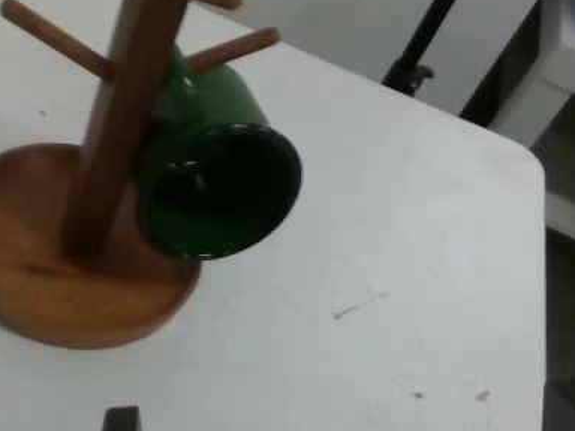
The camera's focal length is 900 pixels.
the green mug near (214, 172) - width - 0.09 m
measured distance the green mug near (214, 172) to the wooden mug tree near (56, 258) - 0.11 m
